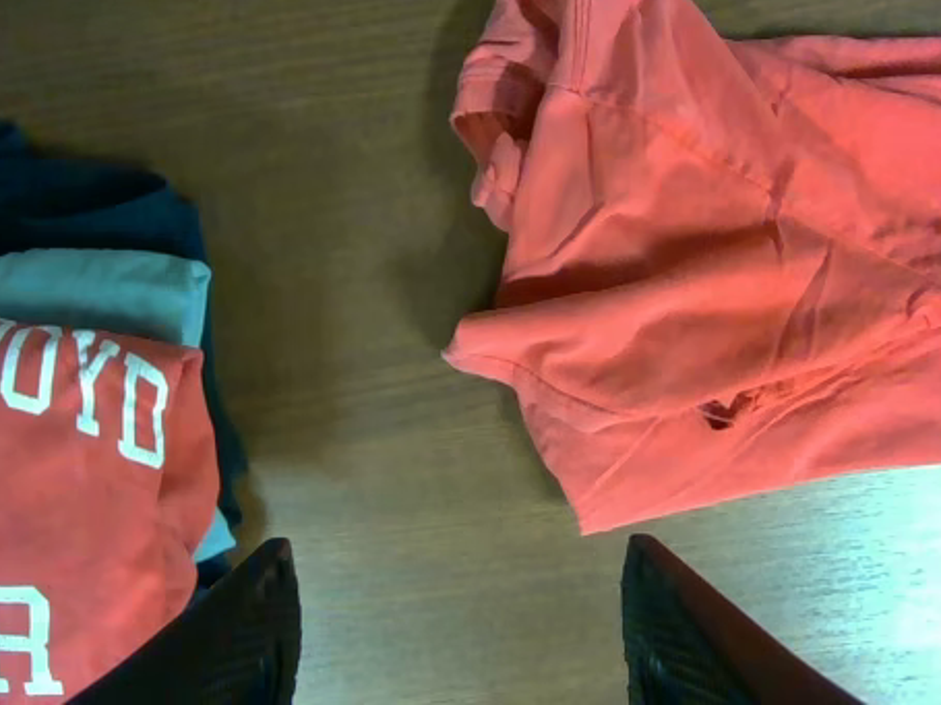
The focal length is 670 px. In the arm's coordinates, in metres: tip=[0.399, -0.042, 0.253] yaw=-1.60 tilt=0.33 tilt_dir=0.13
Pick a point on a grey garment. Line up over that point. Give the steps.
Grey garment: at (129, 292)
Spot straight below the gripper: (490, 343)
Error right in the picture ≈ -0.157 m
Error up in the picture ≈ 0.025 m
Picture right, in the arm's axes = (cos(yaw), sin(yaw)) = (cos(-1.60), sin(-1.60)) = (-0.029, -1.000)
Picture up, in the arm's axes = (-sin(yaw), cos(yaw)) = (1.000, -0.029)
Move = error right × picture right + error up × picture up = -0.157 × (-0.029, -1.000) + 0.025 × (1.000, -0.029) = (0.030, 0.156) m
New position = tip + move = (0.399, -0.042) + (0.030, 0.156) = (0.429, 0.114) m
Length of the move = √(0.030² + 0.156²) = 0.159 m
Already lined up (within 0.02 m)? 0.159 ≥ 0.02, so no
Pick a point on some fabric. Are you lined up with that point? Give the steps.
Fabric: at (809, 298)
Spot straight below the gripper: (490, 343)
Error right in the picture ≈ 0.161 m
Error up in the picture ≈ 0.022 m
Picture right, in the arm's axes = (cos(yaw), sin(yaw)) = (cos(-1.60), sin(-1.60)) = (-0.029, -1.000)
Picture up, in the arm's axes = (-sin(yaw), cos(yaw)) = (1.000, -0.029)
Move = error right × picture right + error up × picture up = 0.161 × (-0.029, -1.000) + 0.022 × (1.000, -0.029) = (0.017, -0.162) m
New position = tip + move = (0.399, -0.042) + (0.017, -0.162) = (0.416, -0.204) m
Length of the move = √(0.017² + (-0.162)²) = 0.163 m
Lined up (within 0.02 m)? 0.163 ≥ 0.02, so no
